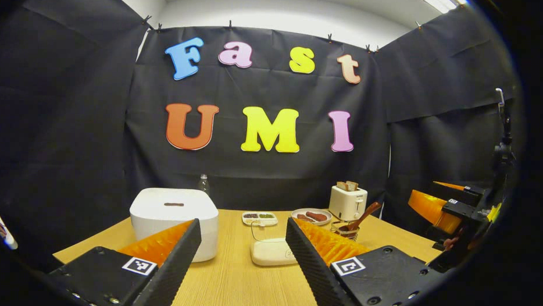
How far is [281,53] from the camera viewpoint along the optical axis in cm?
109.7

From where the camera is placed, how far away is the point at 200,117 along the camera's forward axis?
1.00 m

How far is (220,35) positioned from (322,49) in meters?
0.77

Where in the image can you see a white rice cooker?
(174,217)

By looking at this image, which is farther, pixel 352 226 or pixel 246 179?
pixel 246 179

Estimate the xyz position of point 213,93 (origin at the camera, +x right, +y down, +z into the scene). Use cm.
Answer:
(-34.7, -40.5, 101.8)

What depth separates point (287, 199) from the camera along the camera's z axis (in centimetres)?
107.5

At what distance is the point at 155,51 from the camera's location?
2.973ft

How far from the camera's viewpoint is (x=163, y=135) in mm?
942

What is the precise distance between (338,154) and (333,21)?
1.59m

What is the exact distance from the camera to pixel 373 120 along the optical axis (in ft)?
3.96

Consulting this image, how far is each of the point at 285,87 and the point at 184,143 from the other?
2.412ft

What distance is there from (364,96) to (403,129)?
15.60 inches

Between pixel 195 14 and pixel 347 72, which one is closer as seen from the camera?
pixel 347 72

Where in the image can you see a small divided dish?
(260,217)

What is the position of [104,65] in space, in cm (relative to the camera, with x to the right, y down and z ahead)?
(-88.1, -51.8, 57.2)

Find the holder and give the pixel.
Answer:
(345, 230)

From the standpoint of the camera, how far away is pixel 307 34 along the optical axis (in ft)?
3.93

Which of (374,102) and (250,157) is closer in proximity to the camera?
(250,157)

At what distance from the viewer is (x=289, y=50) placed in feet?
3.64

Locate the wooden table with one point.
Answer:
(240, 288)
